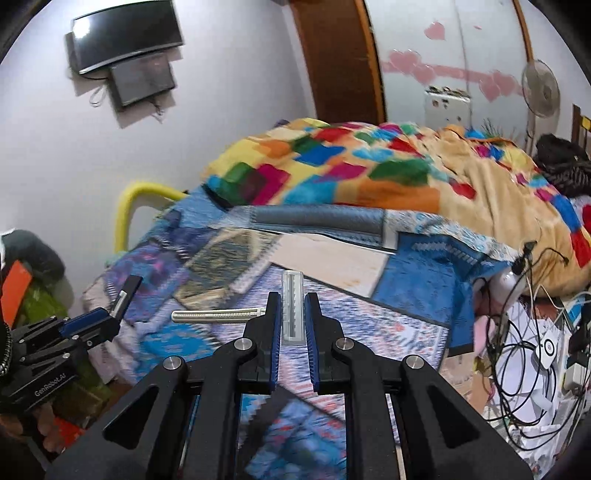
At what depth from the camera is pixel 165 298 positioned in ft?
1.356

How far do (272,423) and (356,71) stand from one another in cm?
282.7

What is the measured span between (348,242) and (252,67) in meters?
1.940

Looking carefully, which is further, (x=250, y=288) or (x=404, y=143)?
(x=404, y=143)

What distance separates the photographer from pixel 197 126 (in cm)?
128.7

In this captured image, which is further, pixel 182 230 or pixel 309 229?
pixel 182 230

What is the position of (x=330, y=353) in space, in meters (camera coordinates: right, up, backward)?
(0.015, -0.039, -0.074)

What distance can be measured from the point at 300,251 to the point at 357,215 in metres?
0.144

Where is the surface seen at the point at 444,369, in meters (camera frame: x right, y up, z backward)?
(0.199, -0.159, -0.207)

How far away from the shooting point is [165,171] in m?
1.176

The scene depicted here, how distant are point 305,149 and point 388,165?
376 mm

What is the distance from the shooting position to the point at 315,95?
2.337 metres

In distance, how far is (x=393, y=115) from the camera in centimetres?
157.5

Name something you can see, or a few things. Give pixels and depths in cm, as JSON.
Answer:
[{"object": "multicoloured blanket", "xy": [332, 166], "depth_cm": 62.2}]

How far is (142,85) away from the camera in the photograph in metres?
0.798

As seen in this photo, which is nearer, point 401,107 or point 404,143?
point 404,143

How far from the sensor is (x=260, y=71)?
64.72 inches

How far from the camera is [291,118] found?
222.7cm
